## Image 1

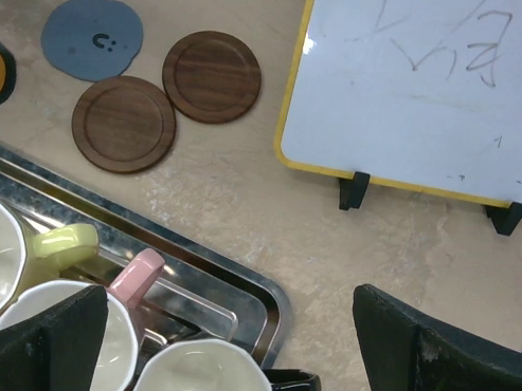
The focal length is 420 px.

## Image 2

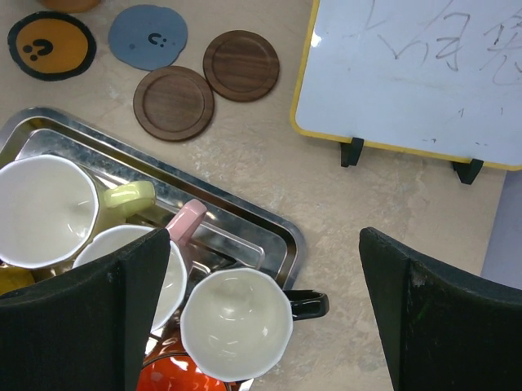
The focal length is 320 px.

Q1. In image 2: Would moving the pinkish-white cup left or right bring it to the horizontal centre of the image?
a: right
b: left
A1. a: right

